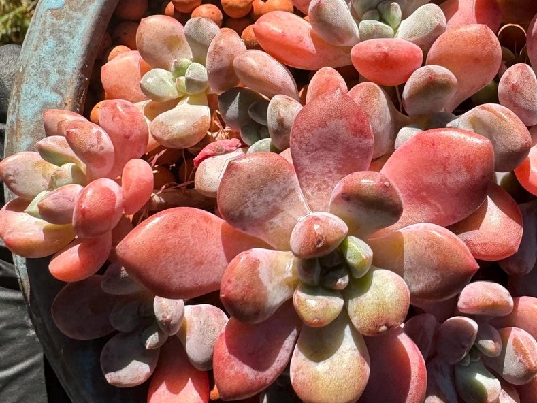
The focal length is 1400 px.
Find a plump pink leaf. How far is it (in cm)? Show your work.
Location: (181, 252)
Edges: (118, 260), (256, 242)
Size in the image = √((256 − 118)² + (260 − 242)²) = 139 px
Actual size ≈ 2.7 cm
Distance = focal length × actual size / size in the image = 1400 × 2.7 / 139 = 27.2 cm
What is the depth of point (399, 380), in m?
0.268
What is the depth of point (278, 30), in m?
0.295
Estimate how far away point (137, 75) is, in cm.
31.6
